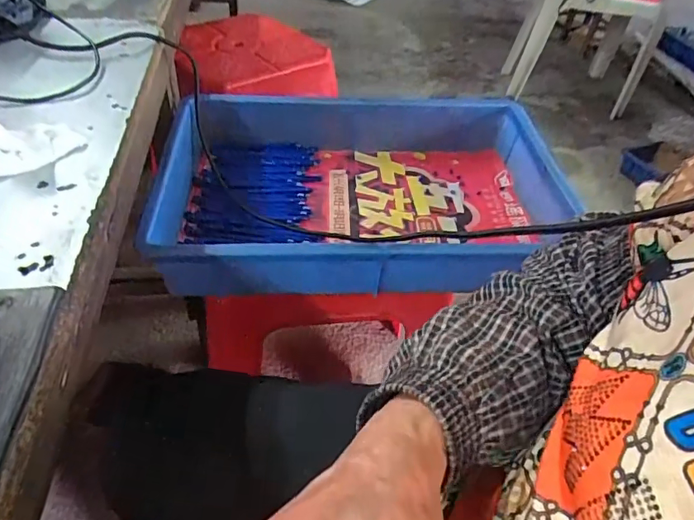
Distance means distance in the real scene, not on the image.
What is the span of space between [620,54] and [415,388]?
226.4 centimetres

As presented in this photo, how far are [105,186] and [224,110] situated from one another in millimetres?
348

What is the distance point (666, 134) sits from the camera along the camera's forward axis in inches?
61.20

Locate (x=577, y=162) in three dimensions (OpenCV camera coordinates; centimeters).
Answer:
(76.0, -32.3, 165.8)

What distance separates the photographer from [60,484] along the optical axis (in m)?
0.820

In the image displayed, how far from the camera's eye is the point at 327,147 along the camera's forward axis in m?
0.704

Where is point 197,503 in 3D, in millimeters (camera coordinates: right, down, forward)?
(-247, 403, 832)

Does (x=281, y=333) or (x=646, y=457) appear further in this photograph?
(x=281, y=333)

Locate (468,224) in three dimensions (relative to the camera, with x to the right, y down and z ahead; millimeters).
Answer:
(145, -43, 603)

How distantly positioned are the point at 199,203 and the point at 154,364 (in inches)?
19.76

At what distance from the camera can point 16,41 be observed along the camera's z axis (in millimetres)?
517

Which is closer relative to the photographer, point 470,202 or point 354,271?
point 354,271

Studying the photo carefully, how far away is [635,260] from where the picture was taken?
0.263 meters

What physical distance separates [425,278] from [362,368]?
0.576 meters

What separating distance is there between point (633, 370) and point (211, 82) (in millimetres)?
1015

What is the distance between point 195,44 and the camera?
38.95 inches

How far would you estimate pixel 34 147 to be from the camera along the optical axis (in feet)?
1.212

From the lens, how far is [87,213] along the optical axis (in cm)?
32.5

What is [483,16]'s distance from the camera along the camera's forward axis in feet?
8.316

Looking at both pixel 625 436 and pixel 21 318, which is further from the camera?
pixel 21 318

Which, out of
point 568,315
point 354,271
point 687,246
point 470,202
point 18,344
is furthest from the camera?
point 470,202

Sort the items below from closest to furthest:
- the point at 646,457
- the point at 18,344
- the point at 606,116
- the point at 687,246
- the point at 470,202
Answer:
the point at 646,457
the point at 687,246
the point at 18,344
the point at 470,202
the point at 606,116

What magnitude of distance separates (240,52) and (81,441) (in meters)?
0.796
